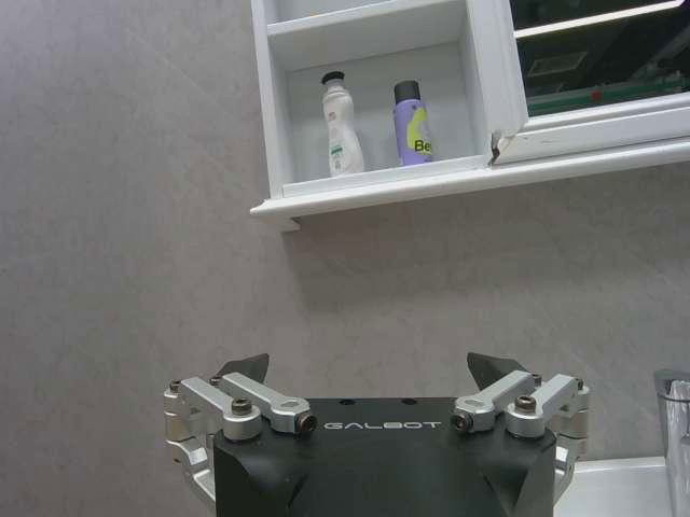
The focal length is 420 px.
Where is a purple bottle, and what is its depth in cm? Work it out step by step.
Pixel: (413, 134)
Edges: (405, 81), (417, 163)
Size in the image = √((417 - 405)² + (163 - 81)²) = 83 px
Real size ≈ 10.9 cm
Depth = focal length × real size / size in the image = 420 × 10.9 / 83 = 55.2 cm
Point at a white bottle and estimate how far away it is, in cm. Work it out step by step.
Pixel: (346, 161)
Edges: (335, 71), (348, 174)
Size in the image = √((348 - 335)² + (174 - 71)²) = 104 px
Real size ≈ 13.6 cm
Depth = focal length × real size / size in the image = 420 × 13.6 / 104 = 54.9 cm
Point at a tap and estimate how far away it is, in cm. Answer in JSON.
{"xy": [672, 382], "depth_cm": 45.8}
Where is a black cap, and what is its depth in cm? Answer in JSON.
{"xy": [408, 88], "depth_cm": 53.8}
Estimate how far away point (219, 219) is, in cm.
64.2
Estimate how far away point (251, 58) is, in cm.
64.7
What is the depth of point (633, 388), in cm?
55.1
